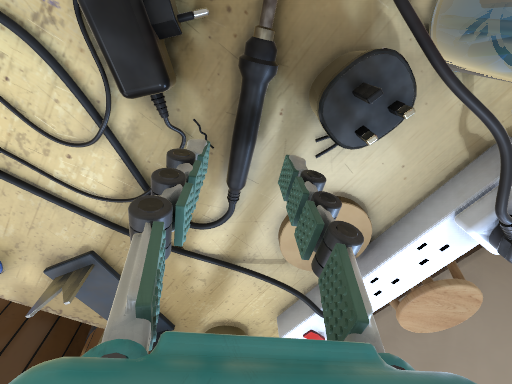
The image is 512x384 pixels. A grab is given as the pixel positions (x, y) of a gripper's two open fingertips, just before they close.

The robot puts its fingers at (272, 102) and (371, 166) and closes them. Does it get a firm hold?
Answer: No

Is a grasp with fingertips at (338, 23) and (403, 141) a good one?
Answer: Yes

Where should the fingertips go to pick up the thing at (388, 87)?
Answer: [[325, 155], [406, 29]]

